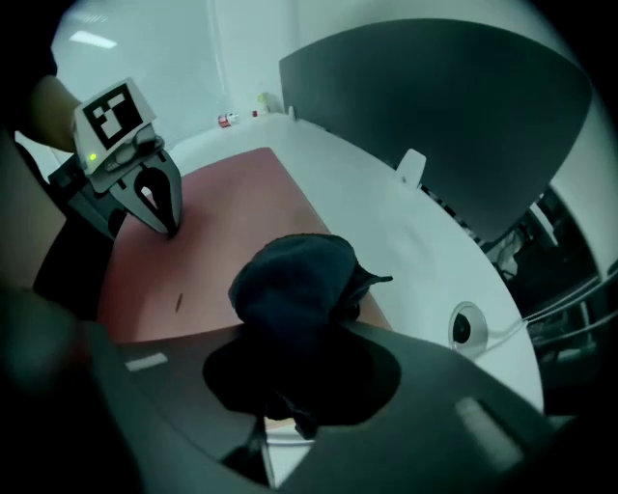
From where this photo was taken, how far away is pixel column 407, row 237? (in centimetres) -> 14.7
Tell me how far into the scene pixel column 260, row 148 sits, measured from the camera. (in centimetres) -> 29.8
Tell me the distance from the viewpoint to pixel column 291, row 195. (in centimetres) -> 19.4
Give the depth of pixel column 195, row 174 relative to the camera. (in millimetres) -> 253
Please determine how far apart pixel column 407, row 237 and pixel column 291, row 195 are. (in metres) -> 0.157
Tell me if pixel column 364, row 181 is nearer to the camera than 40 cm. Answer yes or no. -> yes
